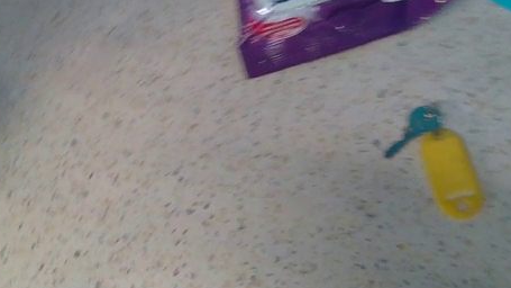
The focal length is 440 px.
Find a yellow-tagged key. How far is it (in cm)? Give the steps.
Position in the image: (446, 169)
Edge pixels: (406, 127), (483, 203)
Apparent size = √((483 - 406)² + (203 - 127)²) = 108 px
Physical size ≈ 5.5 cm
Depth = focal length × physical size / apparent size = 440 × 5.5 / 108 = 22.4 cm
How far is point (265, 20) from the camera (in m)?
0.263
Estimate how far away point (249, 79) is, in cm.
27.7
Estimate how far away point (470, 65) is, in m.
0.250
